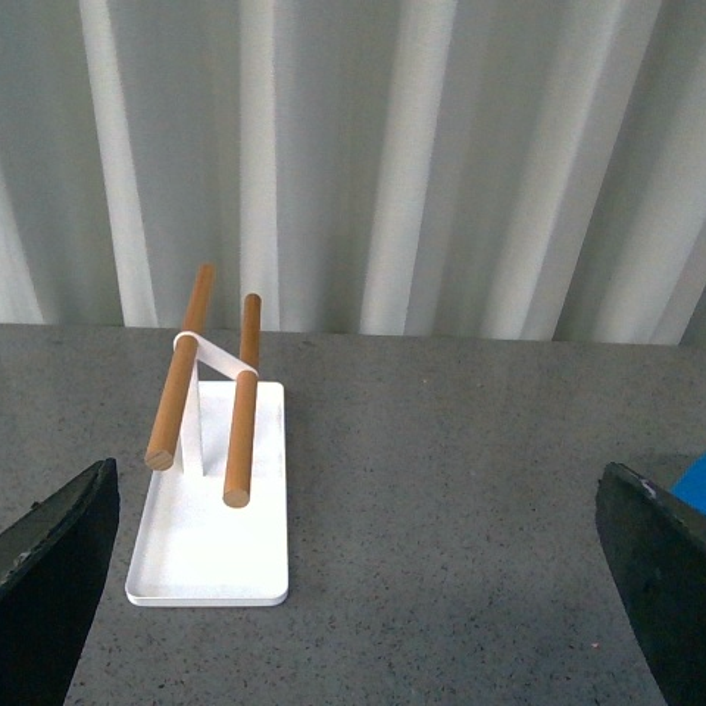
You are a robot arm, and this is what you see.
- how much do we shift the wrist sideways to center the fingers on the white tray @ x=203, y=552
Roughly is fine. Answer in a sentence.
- I'd say 3 inches left.
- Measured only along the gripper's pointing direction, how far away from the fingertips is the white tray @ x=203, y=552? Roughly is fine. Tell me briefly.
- 9 inches from the fingertips.
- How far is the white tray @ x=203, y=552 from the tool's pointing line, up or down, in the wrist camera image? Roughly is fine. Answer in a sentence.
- It's 10 inches down.
